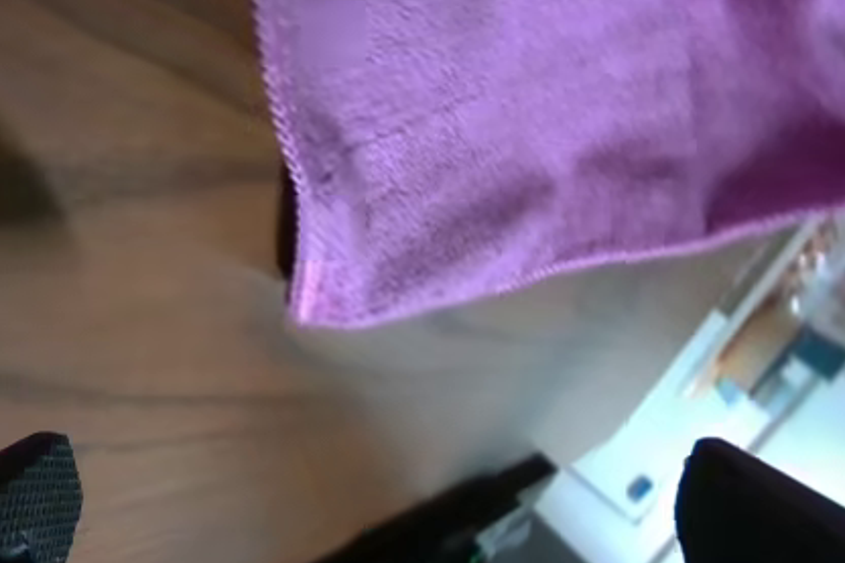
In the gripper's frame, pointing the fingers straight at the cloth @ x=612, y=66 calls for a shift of 2.8 in right and 1.3 in up.
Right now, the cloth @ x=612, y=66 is 5.7 in from the gripper tips.
